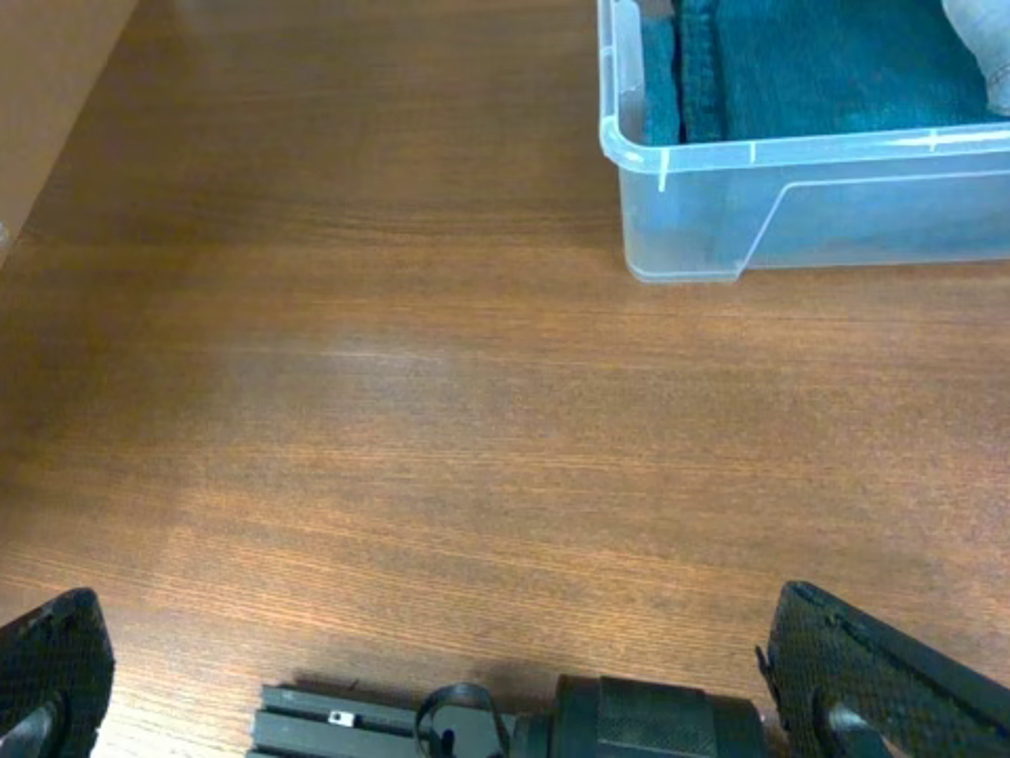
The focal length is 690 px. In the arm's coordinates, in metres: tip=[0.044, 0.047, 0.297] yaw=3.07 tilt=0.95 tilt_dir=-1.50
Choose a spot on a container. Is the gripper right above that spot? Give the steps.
Container: at (994, 190)
Spot straight below the gripper: (552, 706)
Gap right in the image ≈ 0.249 m
Gap up in the image ≈ 0.238 m
Image right, in the arm's axes = (cos(yaw), sin(yaw)) = (cos(3.07), sin(3.07)) = (-0.997, 0.072)
Image up, in the arm's axes = (-sin(yaw), cos(yaw)) = (-0.072, -0.997)
Move = gap right × image right + gap up × image up = 0.249 × (-0.997, 0.072) + 0.238 × (-0.072, -0.997) = (-0.265, -0.219) m
New position = tip + move = (0.044, 0.047) + (-0.265, -0.219) = (-0.221, -0.172) m
Distance to move = √((-0.265)² + (-0.219)²) = 0.344 m
Lined up (within 0.02 m)? 0.344 ≥ 0.02, so no
